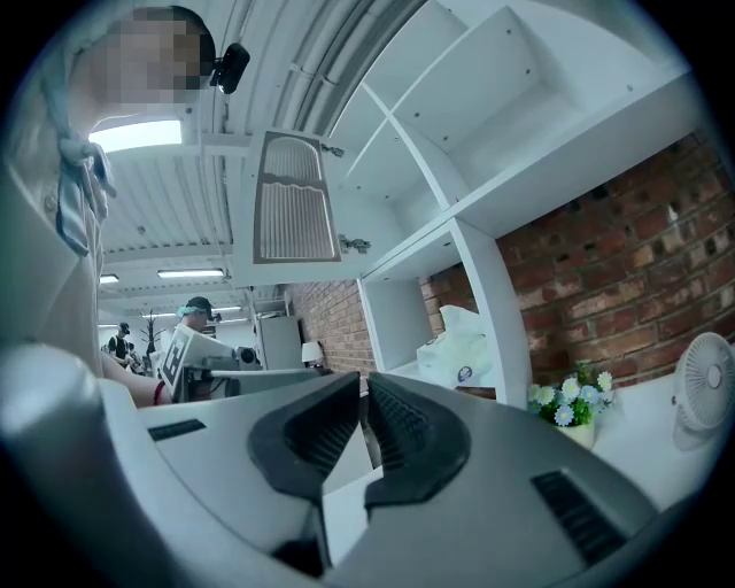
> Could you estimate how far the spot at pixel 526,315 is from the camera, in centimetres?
Approximately 36.6 cm.
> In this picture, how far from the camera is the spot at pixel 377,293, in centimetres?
Approximately 46.1 cm.
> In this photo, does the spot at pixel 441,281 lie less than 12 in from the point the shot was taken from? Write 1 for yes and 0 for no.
0
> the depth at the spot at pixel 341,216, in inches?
Approximately 19.5 in.
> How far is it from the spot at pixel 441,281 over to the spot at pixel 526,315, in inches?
Approximately 11.5 in.
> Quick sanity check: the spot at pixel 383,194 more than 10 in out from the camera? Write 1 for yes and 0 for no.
1
